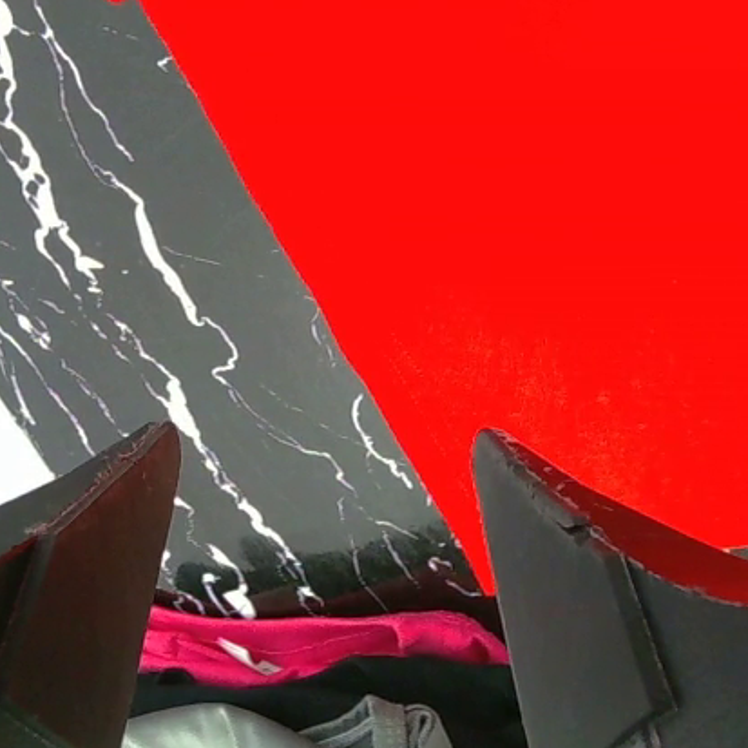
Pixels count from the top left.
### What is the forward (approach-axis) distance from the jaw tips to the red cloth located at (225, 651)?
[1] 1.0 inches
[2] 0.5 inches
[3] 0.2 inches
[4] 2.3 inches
1

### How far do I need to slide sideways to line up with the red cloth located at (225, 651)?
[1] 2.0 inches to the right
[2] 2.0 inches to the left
2

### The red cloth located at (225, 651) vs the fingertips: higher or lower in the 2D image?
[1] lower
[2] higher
1

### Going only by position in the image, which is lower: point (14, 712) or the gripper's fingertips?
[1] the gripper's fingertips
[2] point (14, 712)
2

